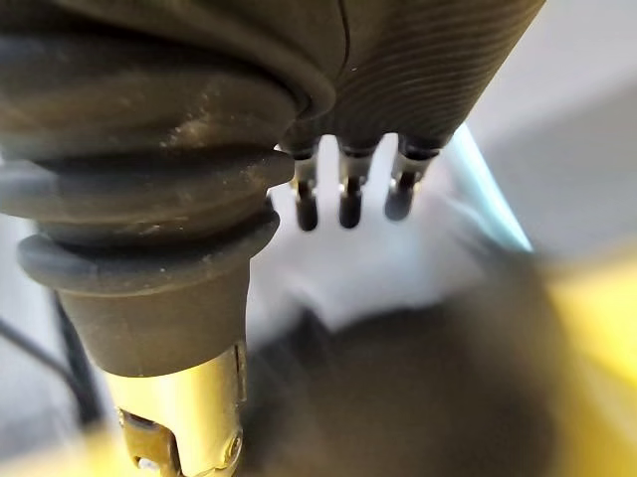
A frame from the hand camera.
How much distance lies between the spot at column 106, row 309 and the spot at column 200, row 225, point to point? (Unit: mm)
Approximately 28 millimeters.
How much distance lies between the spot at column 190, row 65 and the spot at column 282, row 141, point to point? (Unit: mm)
Approximately 58 millimeters.
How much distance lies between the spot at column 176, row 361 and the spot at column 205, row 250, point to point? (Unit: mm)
Approximately 32 millimeters.
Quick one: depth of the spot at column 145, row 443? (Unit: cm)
Approximately 8.4 centimeters.
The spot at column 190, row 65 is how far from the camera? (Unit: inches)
Approximately 1.7 inches.
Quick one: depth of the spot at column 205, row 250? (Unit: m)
Approximately 0.059 meters.
